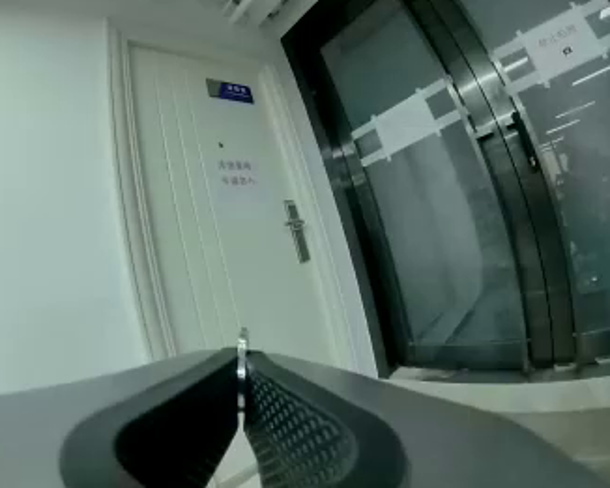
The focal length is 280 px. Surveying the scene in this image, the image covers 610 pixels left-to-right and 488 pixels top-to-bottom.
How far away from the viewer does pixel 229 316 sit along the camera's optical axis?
1.07 meters

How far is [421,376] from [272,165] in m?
1.41

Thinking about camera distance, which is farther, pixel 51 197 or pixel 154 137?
pixel 154 137

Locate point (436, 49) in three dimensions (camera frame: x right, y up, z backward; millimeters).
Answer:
(694, 940, -1181)

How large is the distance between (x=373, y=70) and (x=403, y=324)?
4.828ft

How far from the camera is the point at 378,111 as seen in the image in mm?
1494

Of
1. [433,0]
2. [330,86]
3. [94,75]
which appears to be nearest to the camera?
[94,75]

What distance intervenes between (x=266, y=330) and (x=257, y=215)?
512 mm

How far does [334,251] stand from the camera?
1532 mm

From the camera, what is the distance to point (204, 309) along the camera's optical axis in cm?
101.0

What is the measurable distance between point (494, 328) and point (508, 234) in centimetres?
46.3

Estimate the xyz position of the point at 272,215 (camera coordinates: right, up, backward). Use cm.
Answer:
(-15.6, 13.5, -134.3)

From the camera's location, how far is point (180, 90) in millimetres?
1100

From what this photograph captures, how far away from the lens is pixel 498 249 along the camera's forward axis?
123.1 cm

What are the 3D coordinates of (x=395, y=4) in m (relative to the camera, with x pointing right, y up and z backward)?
(0.560, 1.304, -1.246)

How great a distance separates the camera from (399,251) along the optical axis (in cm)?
159.2

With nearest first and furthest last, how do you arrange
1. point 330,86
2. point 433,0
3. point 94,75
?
1. point 94,75
2. point 433,0
3. point 330,86

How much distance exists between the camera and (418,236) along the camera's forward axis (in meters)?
1.50

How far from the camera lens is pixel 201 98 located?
1.17m

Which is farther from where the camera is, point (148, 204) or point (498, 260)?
point (498, 260)

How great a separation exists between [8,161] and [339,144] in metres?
1.64

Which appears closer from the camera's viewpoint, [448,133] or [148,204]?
[148,204]

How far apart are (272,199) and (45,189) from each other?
0.97 metres
